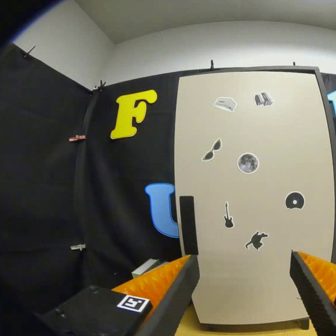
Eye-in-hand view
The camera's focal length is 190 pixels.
the dark vertical handle near (188, 226) depth value: 41.9 centimetres
line length the dark vertical handle near (188, 226) to the point at (82, 199): 88.6 centimetres
depth of the point at (293, 103): 34.9 centimetres
the point at (312, 214) z-depth: 30.5 centimetres
distance between the point at (293, 103) and the point at (147, 157): 75.3 centimetres
the point at (252, 102) distance from lens: 39.7 centimetres
depth to the point at (204, 127): 44.7 centimetres
closest between the point at (214, 111) and the point at (147, 157): the point at (214, 111)
